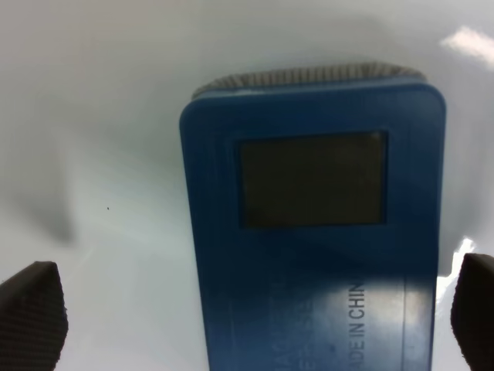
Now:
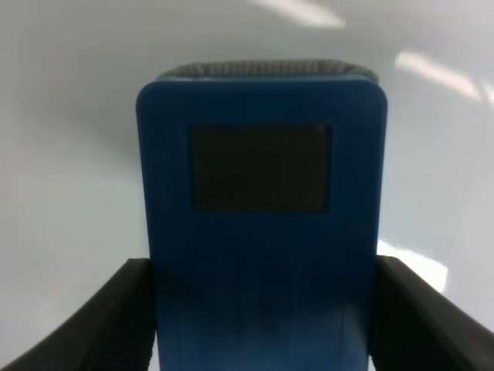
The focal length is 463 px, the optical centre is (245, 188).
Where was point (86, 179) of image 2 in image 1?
[44, 172]
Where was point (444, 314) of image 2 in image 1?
on the gripper
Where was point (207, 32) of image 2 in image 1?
out of view
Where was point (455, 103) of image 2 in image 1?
out of view
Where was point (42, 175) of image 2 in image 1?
out of view
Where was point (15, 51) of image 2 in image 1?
out of view
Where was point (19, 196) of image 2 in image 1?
out of view
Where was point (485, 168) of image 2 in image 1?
out of view
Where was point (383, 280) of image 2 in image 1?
on the gripper
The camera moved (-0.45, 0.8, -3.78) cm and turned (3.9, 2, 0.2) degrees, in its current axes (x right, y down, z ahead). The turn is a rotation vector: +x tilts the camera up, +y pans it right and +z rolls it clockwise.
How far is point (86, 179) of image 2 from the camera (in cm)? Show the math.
In image 1: (44, 172)
Lens distortion: small
Corrected for the turn = (44, 172) rotated by (-3.9, -2, -0.2) degrees = (24, 204)
Shift in x = 24 - 86 = -62 px
Pixels from centre = 24 - 245 = -221 px
Depth = (focal length * move right - pixels from centre * move ahead) / shift = (463 * (-0.45) - (-221) * (-3.78)) / (-62) = (-208.35 - 835.38) / (-62) = -1043.73 / (-62) = 16.8 cm
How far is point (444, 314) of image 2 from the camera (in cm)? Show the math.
In image 1: it moves with the camera, so can't triangulate
Estimated depth ~ 9.1 cm
